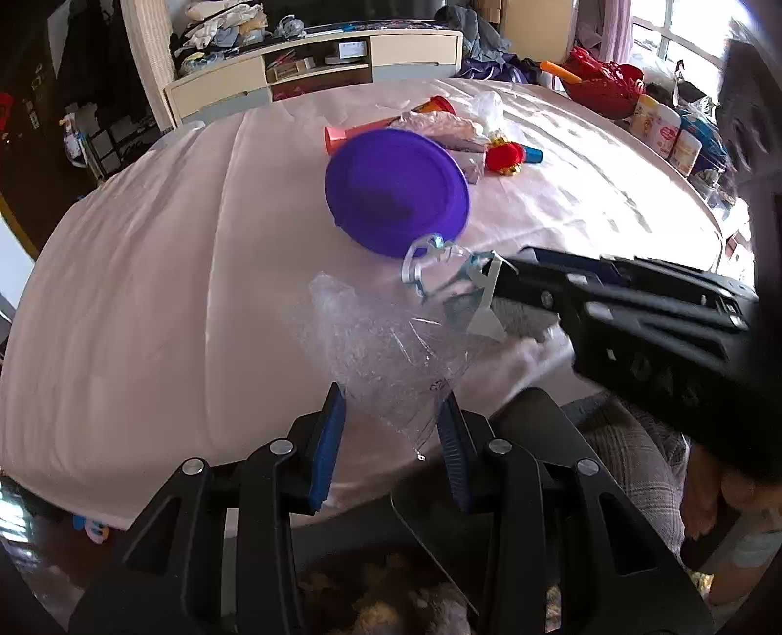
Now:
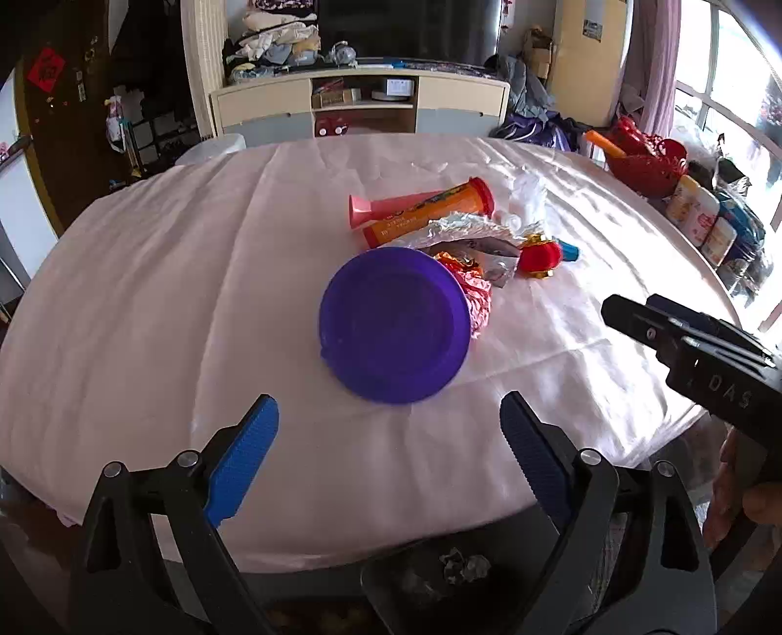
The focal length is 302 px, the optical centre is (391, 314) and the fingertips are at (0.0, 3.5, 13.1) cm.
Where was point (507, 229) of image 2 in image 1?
[468, 127]
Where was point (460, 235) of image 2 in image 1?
[429, 133]
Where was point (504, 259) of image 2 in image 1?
[472, 155]
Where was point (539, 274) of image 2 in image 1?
[507, 171]
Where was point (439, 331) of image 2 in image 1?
[437, 189]
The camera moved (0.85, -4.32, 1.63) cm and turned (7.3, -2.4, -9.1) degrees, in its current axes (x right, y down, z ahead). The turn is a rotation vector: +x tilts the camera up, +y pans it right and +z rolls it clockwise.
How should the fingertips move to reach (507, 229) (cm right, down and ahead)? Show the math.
In image 1: (468, 127)
Lens distortion: too large to triangulate
Estimated depth ≈ 17.2 cm
Right of the camera ≈ 7.1 cm
Down from the camera ≈ -5.2 cm
From the fingertips = (right, down, depth) − fingertips = (7.1, -5.2, 17.2) − (0.0, 3.5, 13.1) = (7.1, -8.7, 4.1) cm
Between the fingers? no
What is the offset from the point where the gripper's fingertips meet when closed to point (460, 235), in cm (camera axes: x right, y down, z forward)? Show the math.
In image 1: (429, 133)
Lens distortion: too large to triangulate
Estimated depth ≈ 16.6 cm
Right of the camera ≈ 3.9 cm
Down from the camera ≈ -4.5 cm
From the fingertips = (right, down, depth) − fingertips = (3.9, -4.5, 16.6) − (0.0, 3.5, 13.1) = (3.9, -8.0, 3.5) cm
Between the fingers? no
